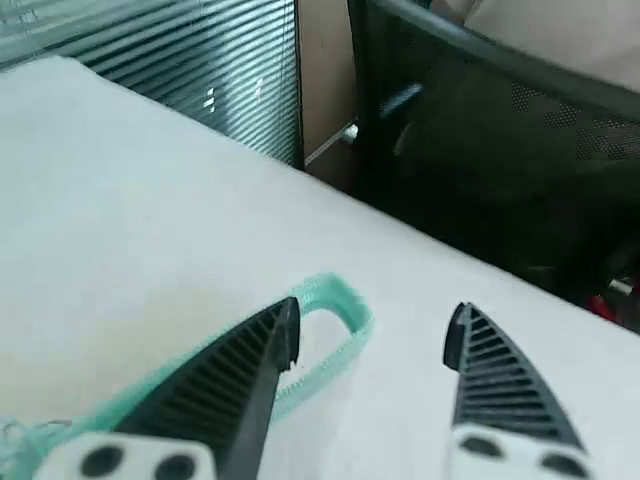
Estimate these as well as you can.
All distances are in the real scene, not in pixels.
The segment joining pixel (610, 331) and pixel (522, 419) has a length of 418 mm.
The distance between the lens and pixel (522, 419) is 87 mm.
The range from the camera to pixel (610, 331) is 432 mm.
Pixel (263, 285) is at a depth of 413 mm.
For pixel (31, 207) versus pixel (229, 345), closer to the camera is pixel (229, 345).
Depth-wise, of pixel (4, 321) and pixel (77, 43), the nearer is pixel (4, 321).
